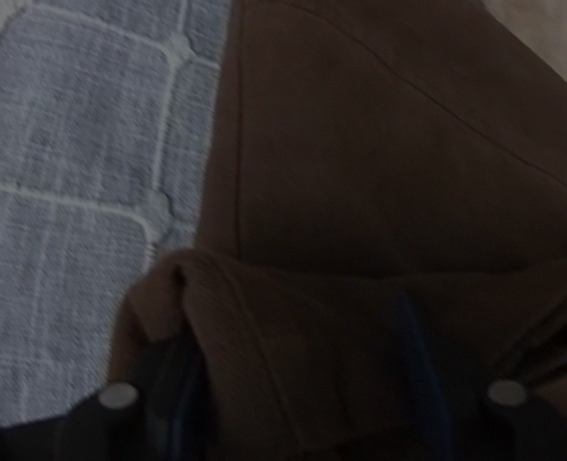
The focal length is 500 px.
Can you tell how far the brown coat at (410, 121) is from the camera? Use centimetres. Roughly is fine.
18
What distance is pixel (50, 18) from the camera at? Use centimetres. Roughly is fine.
16
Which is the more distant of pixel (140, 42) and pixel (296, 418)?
pixel (140, 42)
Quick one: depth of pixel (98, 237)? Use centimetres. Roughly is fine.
15
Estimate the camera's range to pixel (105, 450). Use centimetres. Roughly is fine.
7
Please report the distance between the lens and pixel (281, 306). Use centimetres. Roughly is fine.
11
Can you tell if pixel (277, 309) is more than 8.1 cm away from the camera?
Yes.
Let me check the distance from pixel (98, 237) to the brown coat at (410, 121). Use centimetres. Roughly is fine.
12
